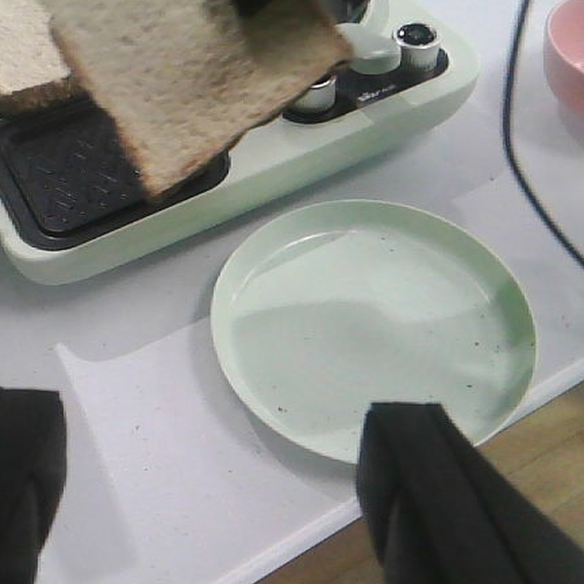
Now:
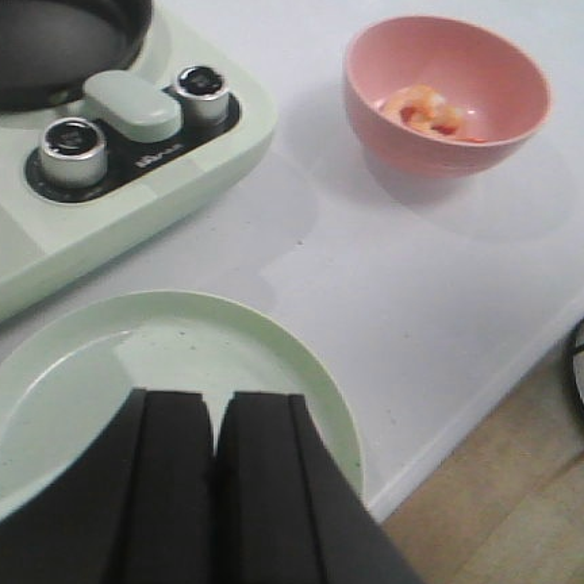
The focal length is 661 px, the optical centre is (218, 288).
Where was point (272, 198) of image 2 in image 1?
[468, 142]
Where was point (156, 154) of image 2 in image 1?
[374, 92]
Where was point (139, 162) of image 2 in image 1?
[361, 97]
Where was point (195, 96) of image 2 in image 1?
[410, 46]
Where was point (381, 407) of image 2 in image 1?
[557, 312]
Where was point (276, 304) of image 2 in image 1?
[466, 225]
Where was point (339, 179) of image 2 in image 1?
[533, 130]
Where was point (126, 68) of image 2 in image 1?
[357, 22]
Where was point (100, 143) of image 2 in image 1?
[333, 78]
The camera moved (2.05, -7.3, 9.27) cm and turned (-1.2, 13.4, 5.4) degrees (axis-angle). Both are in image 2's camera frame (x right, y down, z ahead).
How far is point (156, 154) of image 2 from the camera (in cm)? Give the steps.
Match in image 1: (374, 92)
Lens distortion: small
Corrected for the turn = (374, 92) rotated by (1.2, -13.4, -5.4) degrees = (198, 75)
Parallax in y = 75 − 154 = -79 px
Pixels from centre = 75 − 288 = -213 px
Depth = (focal length × move down − pixels from centre × move ahead) ÷ parallax = (661 × (-7.3) − (-213) × 9.27) ÷ (-79) = (-4825.3 − (-1974.51)) ÷ (-79) = -2850.79 ÷ (-79) = 36.1 cm
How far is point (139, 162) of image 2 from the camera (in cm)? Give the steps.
Match in image 1: (361, 97)
Lens distortion: small
Corrected for the turn = (361, 97) rotated by (1.2, -13.4, -5.4) degrees = (186, 81)
Parallax in y = 81 − 162 = -81 px
Pixels from centre = 81 − 288 = -207 px
Depth = (focal length × move down − pixels from centre × move ahead) ÷ parallax = (661 × (-7.3) − (-207) × 9.27) ÷ (-81) = (-4825.3 − (-1918.89)) ÷ (-81) = -2906.41 ÷ (-81) = 35.9 cm
